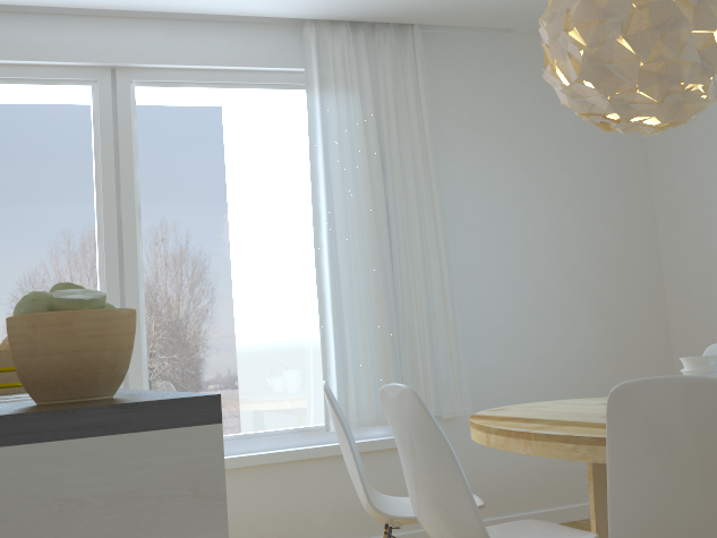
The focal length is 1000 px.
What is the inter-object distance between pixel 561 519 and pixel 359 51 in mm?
2701

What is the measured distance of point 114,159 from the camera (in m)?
4.92

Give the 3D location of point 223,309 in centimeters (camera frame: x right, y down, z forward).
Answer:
(-67, 20, 501)

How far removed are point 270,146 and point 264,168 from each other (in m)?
0.12

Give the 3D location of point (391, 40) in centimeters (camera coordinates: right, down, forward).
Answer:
(18, -123, 531)

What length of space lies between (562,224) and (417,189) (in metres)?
0.92

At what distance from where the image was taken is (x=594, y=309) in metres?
5.64

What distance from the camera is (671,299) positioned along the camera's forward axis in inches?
227

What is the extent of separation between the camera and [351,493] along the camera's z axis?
5046 mm

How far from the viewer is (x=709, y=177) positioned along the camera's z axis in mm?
5391

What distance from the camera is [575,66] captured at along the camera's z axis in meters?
3.02

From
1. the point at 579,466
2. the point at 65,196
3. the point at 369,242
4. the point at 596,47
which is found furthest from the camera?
the point at 579,466

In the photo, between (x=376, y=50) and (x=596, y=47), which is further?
(x=376, y=50)

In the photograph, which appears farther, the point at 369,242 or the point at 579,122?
the point at 579,122

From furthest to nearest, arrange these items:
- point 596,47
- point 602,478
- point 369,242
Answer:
point 369,242
point 602,478
point 596,47

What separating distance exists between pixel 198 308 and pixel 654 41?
2814mm

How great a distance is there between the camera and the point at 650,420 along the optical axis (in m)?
1.87

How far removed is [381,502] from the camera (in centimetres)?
350

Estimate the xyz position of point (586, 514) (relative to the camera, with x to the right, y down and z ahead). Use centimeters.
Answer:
(122, 131, 548)

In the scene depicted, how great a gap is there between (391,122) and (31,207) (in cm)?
185

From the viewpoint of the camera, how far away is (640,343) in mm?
5721

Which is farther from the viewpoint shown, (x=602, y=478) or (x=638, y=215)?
(x=638, y=215)

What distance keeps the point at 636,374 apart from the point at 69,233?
3163 millimetres
